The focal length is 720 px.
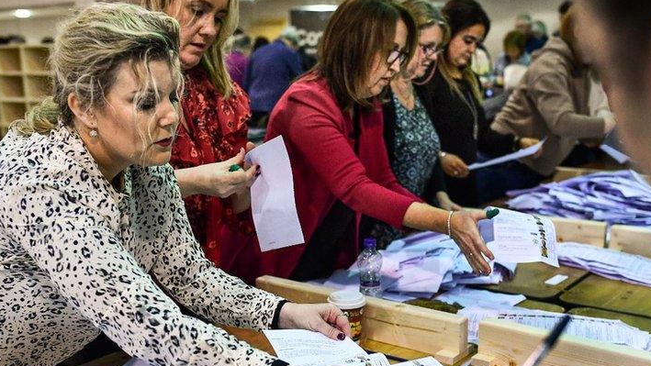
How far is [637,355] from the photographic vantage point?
1.47 m

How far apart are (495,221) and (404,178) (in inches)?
33.9

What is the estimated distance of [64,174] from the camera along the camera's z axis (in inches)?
51.2

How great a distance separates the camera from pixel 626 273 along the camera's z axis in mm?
2295

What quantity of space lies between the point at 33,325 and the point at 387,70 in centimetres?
132

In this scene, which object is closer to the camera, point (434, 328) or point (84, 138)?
point (84, 138)

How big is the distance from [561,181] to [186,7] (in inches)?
88.6

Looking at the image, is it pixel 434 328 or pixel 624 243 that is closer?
pixel 434 328

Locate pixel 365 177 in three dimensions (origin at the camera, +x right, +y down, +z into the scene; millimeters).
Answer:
(123, -16, 2183)

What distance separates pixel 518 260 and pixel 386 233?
872mm

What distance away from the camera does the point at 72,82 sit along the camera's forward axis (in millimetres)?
1373

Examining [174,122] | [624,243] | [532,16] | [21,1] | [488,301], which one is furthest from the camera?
[21,1]

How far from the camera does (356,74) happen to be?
2.28 metres

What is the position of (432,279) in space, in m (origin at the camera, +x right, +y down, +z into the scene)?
(0.32, 0.29, 2.12)

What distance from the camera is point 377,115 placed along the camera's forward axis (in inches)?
99.3

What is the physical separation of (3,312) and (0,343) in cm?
8

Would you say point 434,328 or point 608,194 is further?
point 608,194

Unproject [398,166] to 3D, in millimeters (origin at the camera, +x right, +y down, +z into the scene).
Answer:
(285, -64, 2781)

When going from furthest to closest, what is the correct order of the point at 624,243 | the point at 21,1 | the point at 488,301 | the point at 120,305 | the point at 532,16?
the point at 21,1 → the point at 532,16 → the point at 624,243 → the point at 488,301 → the point at 120,305

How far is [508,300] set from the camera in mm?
2060

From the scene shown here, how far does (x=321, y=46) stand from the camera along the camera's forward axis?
236 cm

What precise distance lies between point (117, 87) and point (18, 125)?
0.87 feet

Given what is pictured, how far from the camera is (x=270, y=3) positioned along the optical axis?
21.4 feet
